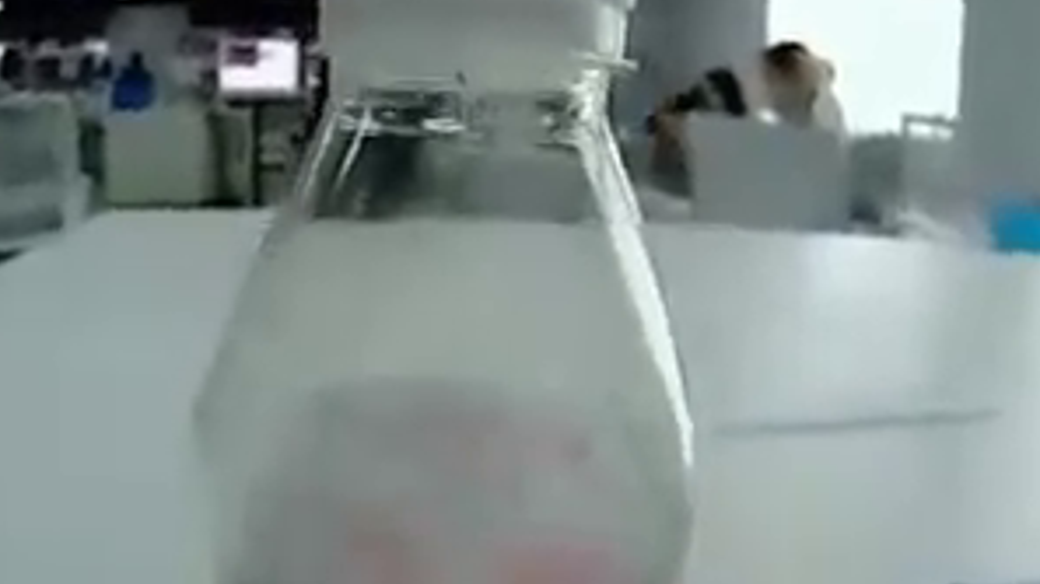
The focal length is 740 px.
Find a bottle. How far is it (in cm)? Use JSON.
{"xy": [446, 414], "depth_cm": 6.2}
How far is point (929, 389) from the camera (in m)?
0.401
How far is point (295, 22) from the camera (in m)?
3.073
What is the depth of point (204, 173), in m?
4.559
